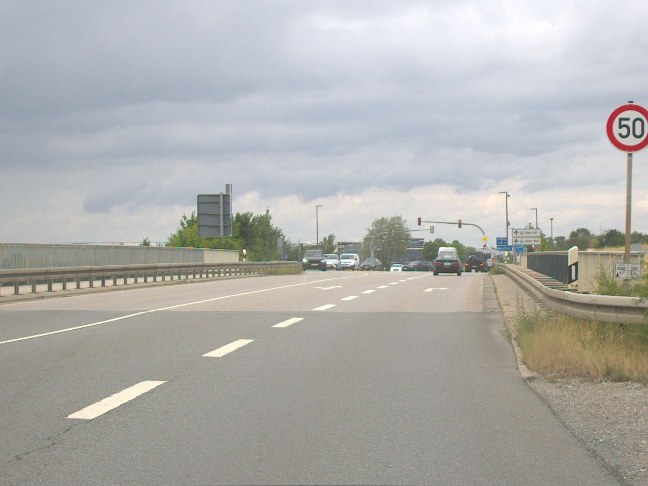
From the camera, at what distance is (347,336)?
68.3 ft

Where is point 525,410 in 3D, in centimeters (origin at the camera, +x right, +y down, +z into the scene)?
(174, 144, 1203)

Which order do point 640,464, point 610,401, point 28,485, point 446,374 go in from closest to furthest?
point 28,485
point 640,464
point 610,401
point 446,374

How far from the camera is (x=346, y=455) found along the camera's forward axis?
9.38 metres

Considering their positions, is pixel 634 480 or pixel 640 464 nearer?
pixel 634 480

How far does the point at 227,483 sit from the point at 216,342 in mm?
10949

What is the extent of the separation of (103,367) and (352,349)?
407cm

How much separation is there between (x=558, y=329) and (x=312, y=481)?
8430mm

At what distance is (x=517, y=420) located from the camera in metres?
11.5

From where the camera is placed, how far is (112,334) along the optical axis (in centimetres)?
2065

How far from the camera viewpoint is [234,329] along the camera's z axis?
22.2 meters

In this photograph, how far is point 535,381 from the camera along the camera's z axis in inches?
572

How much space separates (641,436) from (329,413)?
2626 millimetres

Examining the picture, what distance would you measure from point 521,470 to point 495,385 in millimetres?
5132

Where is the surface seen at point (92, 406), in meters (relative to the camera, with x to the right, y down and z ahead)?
(-1.99, 1.40, 11.93)

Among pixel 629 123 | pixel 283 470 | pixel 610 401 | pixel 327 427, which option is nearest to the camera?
pixel 283 470

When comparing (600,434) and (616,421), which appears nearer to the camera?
(600,434)

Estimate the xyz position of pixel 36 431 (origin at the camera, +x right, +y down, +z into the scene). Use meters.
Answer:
(-2.17, 1.41, 10.44)

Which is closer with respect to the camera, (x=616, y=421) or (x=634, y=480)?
(x=634, y=480)

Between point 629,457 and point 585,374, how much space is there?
4.47m

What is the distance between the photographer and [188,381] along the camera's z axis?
14223 mm

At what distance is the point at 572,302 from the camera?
19002 mm

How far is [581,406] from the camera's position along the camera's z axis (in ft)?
41.8
